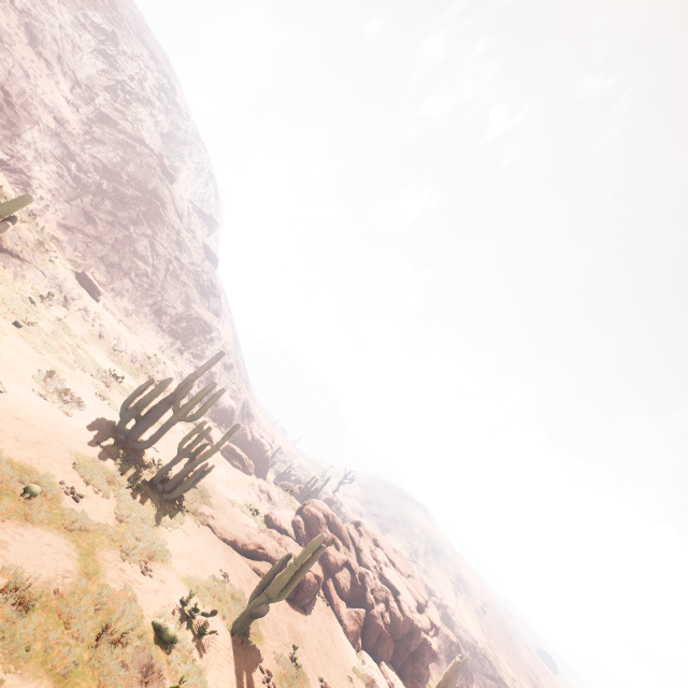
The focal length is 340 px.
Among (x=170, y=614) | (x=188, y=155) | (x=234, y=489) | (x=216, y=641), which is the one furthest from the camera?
(x=188, y=155)

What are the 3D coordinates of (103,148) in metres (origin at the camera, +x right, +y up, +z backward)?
(-31.47, 25.56, -45.06)

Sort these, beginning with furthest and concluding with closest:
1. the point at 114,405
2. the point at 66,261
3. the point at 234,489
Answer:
the point at 66,261
the point at 234,489
the point at 114,405

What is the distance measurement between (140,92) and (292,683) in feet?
270

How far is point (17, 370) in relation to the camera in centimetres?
1195

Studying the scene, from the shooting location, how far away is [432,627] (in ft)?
73.3

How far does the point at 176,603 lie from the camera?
8.76 m

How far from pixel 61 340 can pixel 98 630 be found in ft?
57.5

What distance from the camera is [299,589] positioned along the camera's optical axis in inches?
630

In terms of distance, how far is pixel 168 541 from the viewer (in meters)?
11.0

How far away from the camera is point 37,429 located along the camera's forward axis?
9992 mm

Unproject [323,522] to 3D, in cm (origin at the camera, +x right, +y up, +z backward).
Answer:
(-139, -1183, -2273)

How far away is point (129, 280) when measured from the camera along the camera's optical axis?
1548 inches

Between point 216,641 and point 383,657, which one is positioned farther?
point 383,657

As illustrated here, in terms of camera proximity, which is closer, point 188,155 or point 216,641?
point 216,641

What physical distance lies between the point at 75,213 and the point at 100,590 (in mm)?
41374

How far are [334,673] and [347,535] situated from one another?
10.2 m

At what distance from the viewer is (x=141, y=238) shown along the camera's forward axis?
43125 millimetres

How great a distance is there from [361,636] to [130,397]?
57.1 ft

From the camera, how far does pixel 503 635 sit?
212 ft

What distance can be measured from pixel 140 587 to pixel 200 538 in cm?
557

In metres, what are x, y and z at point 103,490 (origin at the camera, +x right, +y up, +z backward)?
(-7.03, -4.30, -10.07)

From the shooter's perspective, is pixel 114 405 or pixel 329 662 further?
pixel 114 405
